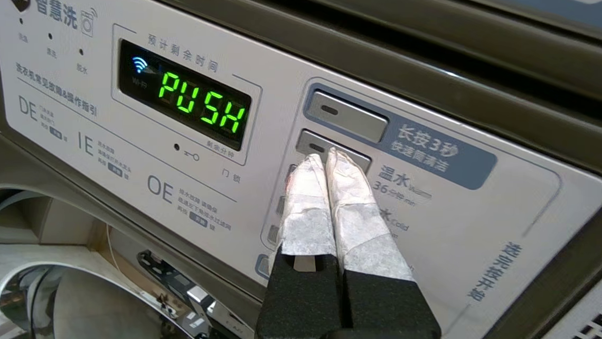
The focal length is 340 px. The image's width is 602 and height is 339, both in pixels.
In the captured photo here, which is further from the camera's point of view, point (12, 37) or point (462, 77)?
point (12, 37)

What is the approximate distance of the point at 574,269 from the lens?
114 millimetres

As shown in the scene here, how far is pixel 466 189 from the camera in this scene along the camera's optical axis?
11.7cm

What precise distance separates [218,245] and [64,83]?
12.1cm

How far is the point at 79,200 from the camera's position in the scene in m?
0.22

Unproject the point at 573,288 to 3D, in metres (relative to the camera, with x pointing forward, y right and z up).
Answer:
(0.117, 0.095, -0.041)

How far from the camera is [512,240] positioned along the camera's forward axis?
0.380 ft

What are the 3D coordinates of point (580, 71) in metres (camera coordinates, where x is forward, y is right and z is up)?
(0.096, 0.078, 0.027)

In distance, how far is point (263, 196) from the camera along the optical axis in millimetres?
152

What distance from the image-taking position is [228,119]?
14.7cm

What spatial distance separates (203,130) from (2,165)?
19.7cm

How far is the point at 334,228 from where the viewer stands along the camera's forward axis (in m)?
0.10

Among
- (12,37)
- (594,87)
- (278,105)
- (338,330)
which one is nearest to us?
(338,330)

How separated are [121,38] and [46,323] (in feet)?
1.47

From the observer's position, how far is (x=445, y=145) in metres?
0.12

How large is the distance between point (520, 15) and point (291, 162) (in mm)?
89

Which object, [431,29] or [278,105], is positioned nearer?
[431,29]

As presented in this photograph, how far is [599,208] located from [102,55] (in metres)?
0.21

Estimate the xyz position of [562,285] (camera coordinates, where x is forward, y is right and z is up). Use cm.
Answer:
(11.7, 9.1, -4.0)

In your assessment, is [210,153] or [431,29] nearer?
[431,29]

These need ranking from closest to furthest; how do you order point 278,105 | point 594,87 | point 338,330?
point 338,330
point 594,87
point 278,105

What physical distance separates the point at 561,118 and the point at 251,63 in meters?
0.10

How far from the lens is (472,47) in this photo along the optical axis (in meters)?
0.10
